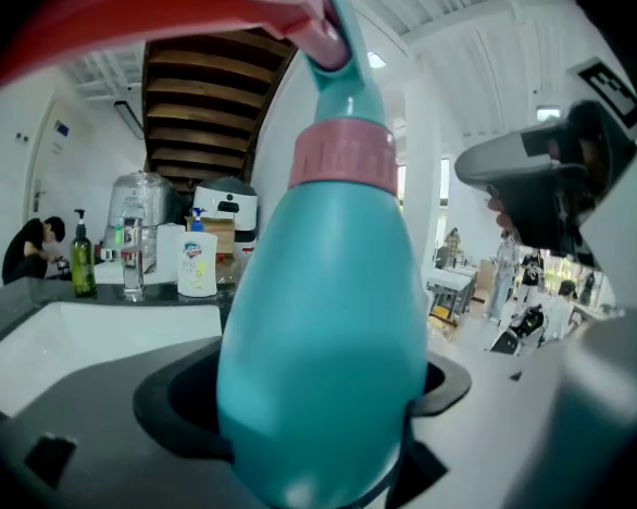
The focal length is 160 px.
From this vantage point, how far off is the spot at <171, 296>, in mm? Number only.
288
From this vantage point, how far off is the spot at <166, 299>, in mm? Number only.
271
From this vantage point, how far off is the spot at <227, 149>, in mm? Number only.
1645
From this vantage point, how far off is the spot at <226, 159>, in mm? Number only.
1743
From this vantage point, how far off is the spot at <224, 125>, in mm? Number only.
1313
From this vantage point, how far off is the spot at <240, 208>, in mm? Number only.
1184
